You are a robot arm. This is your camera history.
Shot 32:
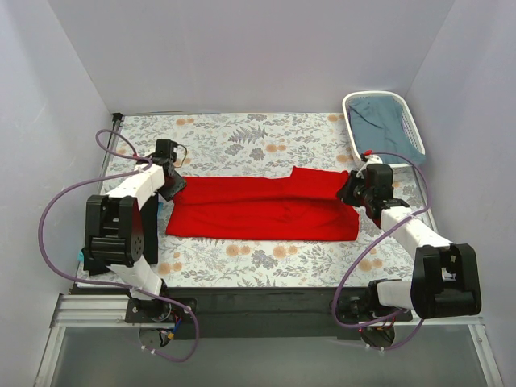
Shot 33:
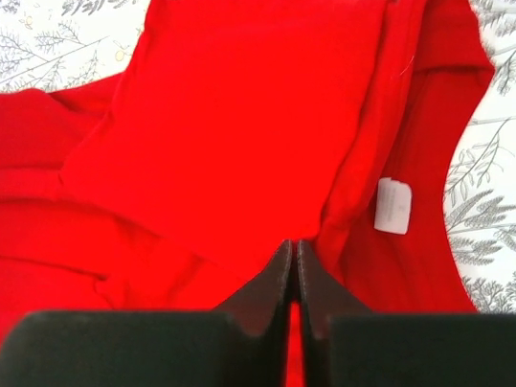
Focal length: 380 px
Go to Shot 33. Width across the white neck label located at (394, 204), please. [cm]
Roughly 1.7 cm
